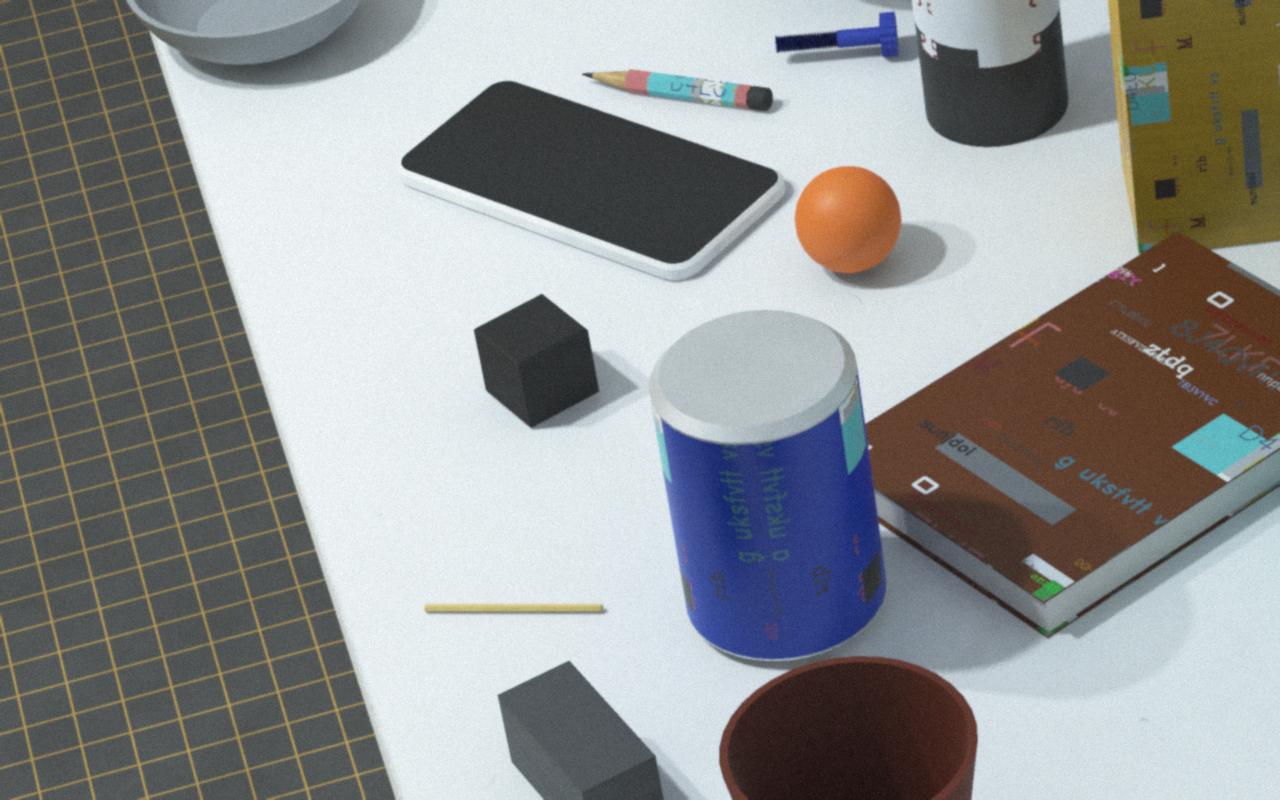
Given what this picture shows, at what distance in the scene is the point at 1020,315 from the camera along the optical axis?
5.730ft

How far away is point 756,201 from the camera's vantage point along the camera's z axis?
181.7cm

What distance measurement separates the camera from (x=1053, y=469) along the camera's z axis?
5.388 ft

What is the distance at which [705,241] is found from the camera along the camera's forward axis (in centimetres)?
179.9

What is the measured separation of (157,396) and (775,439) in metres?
1.626

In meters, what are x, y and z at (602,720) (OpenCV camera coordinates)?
(-0.013, 0.111, 1.546)

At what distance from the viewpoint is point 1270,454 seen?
1632 millimetres

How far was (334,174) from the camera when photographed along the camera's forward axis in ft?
6.192

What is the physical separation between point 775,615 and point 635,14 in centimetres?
44.3

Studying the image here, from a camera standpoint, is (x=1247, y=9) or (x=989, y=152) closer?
(x=1247, y=9)

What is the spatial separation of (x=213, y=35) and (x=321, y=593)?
41.05 inches

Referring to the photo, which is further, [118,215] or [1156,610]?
[118,215]

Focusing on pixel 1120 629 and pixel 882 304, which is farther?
pixel 882 304

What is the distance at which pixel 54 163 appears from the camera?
336.4 cm

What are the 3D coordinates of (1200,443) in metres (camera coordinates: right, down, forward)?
(0.207, 0.016, 1.642)

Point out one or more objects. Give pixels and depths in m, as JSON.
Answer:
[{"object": "block", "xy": [575, 741], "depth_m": 1.540}, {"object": "book", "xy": [1092, 436], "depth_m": 1.654}]

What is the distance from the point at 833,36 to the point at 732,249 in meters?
0.136

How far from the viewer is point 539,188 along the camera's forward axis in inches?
72.61
